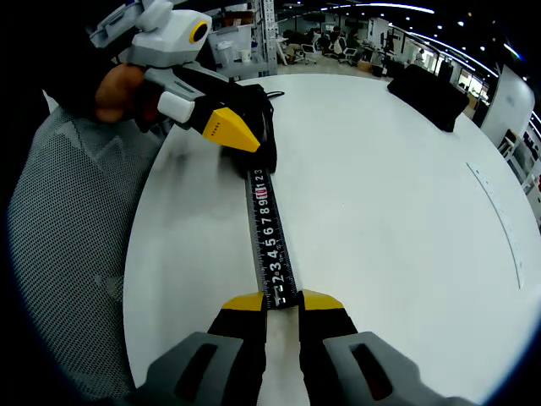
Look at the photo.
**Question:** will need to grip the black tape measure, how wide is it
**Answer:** approximately 24 mm

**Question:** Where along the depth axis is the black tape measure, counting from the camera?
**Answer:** approximately 129 mm

